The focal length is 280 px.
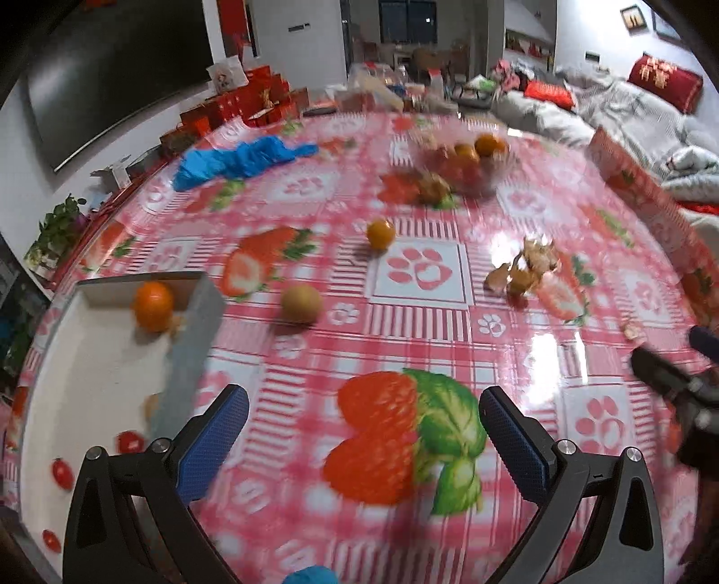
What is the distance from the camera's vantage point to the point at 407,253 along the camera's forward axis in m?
0.213

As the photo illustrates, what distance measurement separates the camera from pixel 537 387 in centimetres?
14.0

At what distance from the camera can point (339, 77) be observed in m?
3.194

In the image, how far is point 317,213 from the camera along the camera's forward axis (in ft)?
0.834

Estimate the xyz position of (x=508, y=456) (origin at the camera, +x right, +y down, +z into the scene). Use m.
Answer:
(0.052, 0.052, 0.078)

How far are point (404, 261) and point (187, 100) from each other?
2728 mm

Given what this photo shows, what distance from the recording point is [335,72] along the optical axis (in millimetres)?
3127

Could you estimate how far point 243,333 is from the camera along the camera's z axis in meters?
0.177

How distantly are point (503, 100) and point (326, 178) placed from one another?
2.383m

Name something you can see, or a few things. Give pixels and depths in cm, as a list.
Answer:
- checked tablecloth [405, 333]: 17.1 cm

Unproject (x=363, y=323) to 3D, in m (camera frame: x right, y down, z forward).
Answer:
(0.001, 0.010, 0.177)

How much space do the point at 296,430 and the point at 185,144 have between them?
1897mm

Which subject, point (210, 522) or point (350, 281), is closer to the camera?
point (210, 522)

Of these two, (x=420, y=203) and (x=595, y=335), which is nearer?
(x=595, y=335)

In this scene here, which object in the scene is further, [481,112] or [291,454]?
[481,112]

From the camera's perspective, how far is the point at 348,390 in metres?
0.150

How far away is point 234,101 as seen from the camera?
143.9 centimetres

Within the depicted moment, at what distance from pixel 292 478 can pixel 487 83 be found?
2.566 metres
